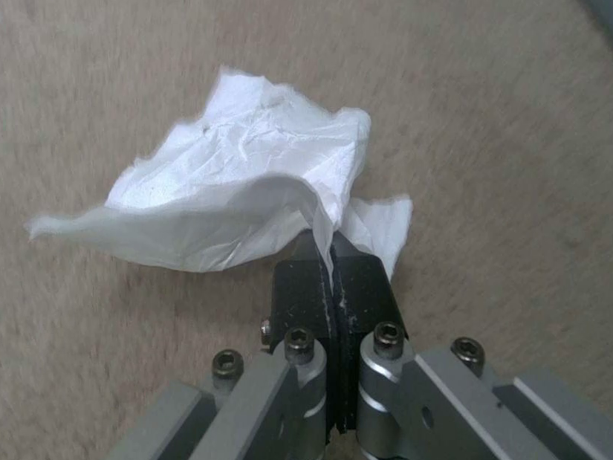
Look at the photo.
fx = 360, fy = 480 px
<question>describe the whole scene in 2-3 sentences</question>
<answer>A gripper with black fingertips and grey linkages reaches in from the bottom of the frame, with its fingers closed on a crumpled white tissue. The background is a plain beige-brown carpet-like surface. A bit of something greyish shows in the top right corner.</answer>
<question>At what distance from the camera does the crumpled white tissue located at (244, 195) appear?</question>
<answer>approximately 5.4 inches</answer>
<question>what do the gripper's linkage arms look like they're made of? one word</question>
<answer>Metal</answer>
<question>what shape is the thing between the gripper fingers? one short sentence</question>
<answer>It's an irregular, crumpled sheet with uneven edges and a flap sticking out to the left.</answer>
